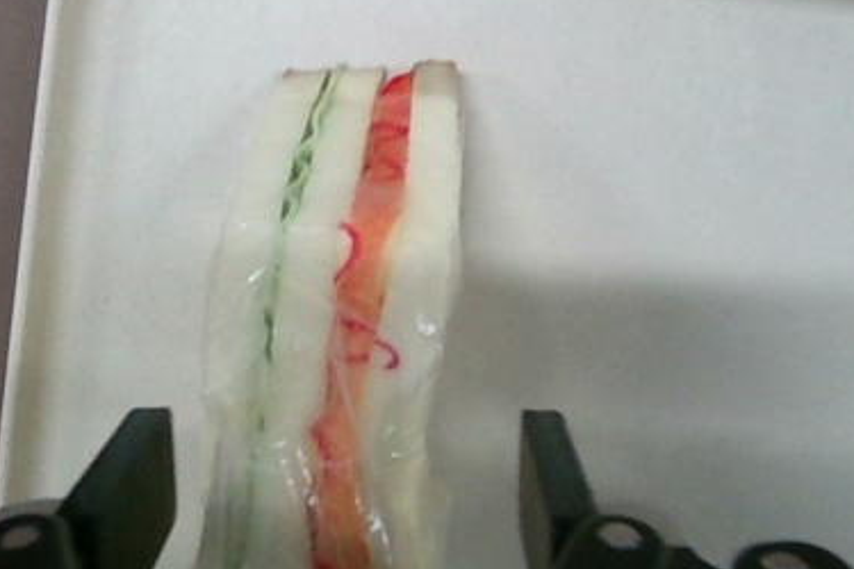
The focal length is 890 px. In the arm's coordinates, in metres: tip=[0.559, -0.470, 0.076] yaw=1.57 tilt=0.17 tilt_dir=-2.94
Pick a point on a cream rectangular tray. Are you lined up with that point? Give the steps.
Cream rectangular tray: pixel (802, 217)
Spot straight below the gripper: (350, 444)
Offset right in the picture ≈ 0.112 m
Offset up in the picture ≈ 0.037 m
Picture right, in the arm's axes = (cos(yaw), sin(yaw)) = (cos(1.57), sin(1.57)) = (0.001, 1.000)
Picture up, in the arm's axes = (-sin(yaw), cos(yaw)) = (-1.000, 0.001)
Move = offset right · picture right + offset up · picture up = 0.112 · (0.001, 1.000) + 0.037 · (-1.000, 0.001) = (-0.037, 0.112) m
Goal = tip + move = (0.559, -0.470) + (-0.037, 0.112) = (0.522, -0.358) m
Length of the move = √((-0.037)² + 0.112²) = 0.118 m
Lined up (within 0.02 m)? 0.118 ≥ 0.02, so no
